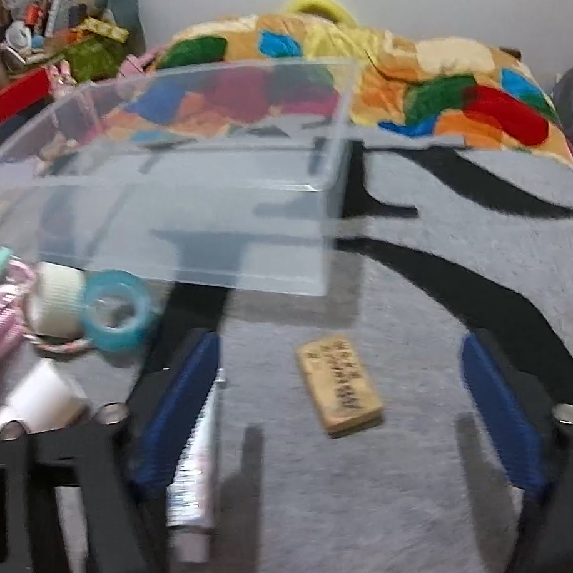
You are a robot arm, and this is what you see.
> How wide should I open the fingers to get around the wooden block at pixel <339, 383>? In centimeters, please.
around 2.4 cm
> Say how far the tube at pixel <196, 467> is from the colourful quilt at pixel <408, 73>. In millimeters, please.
around 791 mm
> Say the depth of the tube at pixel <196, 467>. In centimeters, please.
around 11.8 cm
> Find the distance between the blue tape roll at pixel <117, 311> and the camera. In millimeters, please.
around 190 mm
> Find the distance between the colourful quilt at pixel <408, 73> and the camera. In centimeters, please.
around 74.9 cm
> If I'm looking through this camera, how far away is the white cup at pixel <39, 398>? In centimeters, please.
around 12.0 cm
